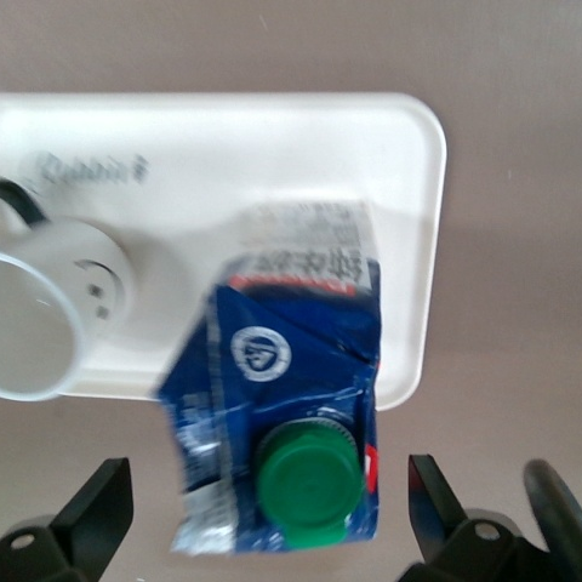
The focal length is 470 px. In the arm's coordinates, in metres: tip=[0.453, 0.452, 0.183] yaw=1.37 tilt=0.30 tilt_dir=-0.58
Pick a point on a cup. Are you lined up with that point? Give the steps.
Cup: pixel (11, 315)
Where the gripper would land: (270, 463)
Offset right in the image ≈ -0.194 m
Offset up in the image ≈ -0.012 m (as if seen from straight overhead; perspective puts the point's pixel above the landing spot)
Image right, in the arm's axes = (cos(yaw), sin(yaw)) = (cos(1.37), sin(1.37)) = (0.199, 0.980)
Image up, in the arm's axes = (-sin(yaw), cos(yaw)) = (-0.980, 0.199)
Move = offset right * image right + offset up * image up = -0.194 * (0.199, 0.980) + (-0.012) * (-0.980, 0.199) = (-0.027, -0.193) m
Goal = tip + move = (0.453, 0.452) + (-0.027, -0.193) = (0.426, 0.259) m
Length of the move = sqrt((-0.027)^2 + (-0.193)^2) = 0.195 m
Lined up (within 0.02 m)? 0.195 >= 0.02, so no
